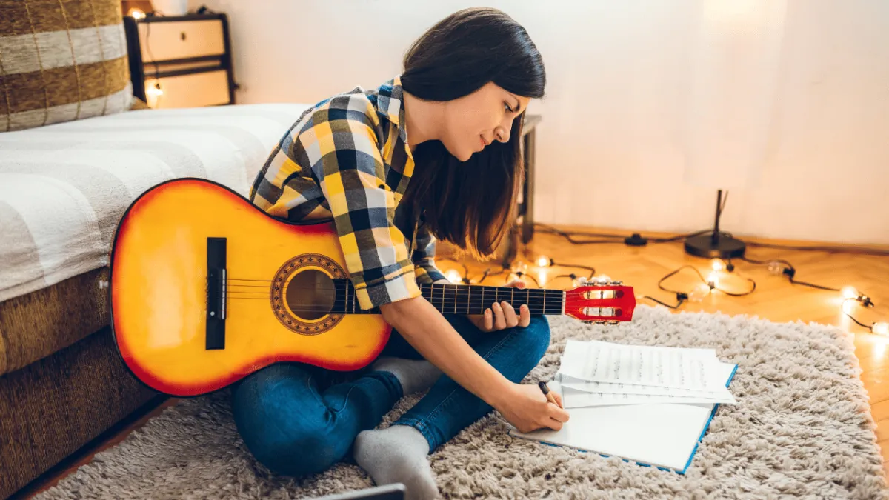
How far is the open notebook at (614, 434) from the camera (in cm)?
108.0
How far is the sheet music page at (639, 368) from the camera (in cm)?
129.1
